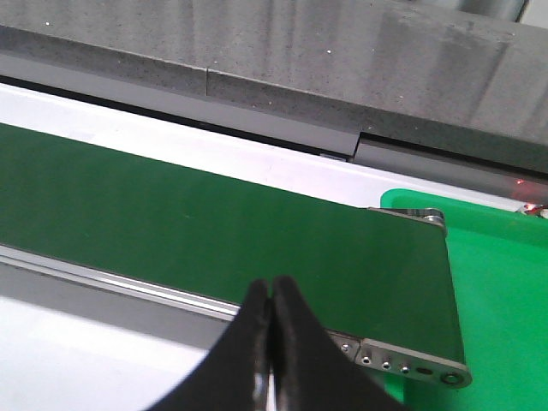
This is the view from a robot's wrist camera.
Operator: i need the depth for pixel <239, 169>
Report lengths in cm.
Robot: 55.9 cm
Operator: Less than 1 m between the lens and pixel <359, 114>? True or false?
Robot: true
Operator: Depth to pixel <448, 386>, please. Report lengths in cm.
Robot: 30.9 cm
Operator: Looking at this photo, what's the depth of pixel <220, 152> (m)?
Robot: 0.581 m
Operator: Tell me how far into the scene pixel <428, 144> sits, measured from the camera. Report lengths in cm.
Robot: 55.7 cm
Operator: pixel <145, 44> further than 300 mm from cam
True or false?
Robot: true
